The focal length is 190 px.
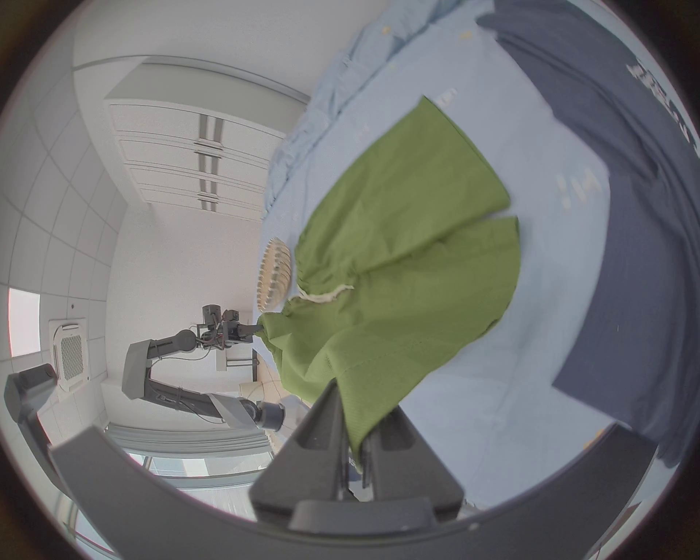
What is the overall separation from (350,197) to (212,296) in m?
3.43

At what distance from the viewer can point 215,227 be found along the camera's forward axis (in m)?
2.52

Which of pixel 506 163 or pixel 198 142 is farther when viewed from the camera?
pixel 198 142

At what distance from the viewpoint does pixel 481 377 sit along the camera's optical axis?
16.0cm

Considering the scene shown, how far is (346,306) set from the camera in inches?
12.63

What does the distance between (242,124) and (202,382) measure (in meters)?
3.76

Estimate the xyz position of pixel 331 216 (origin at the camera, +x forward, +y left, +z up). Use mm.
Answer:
(401, 39, 141)

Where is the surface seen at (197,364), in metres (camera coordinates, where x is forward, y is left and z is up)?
(2.548, 2.608, -1.440)

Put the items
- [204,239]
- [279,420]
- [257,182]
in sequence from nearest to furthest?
[279,420]
[257,182]
[204,239]

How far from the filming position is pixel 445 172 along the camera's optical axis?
217mm

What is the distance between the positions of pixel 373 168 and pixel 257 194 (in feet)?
6.44

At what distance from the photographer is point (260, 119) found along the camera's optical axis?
1.00 meters

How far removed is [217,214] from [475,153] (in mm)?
3256

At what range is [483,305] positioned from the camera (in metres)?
0.16

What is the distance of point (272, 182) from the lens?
3.287 ft

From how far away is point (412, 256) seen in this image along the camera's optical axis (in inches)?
9.66

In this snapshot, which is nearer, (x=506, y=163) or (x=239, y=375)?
(x=506, y=163)

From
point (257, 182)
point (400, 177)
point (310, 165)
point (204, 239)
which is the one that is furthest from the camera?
point (204, 239)

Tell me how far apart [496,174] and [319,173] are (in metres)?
0.53

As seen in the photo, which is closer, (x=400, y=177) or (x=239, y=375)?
(x=400, y=177)

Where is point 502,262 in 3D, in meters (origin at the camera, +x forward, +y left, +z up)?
(0.156, -0.153, 0.018)

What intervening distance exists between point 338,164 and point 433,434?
1.956 feet

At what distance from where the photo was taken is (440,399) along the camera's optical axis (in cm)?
19.1
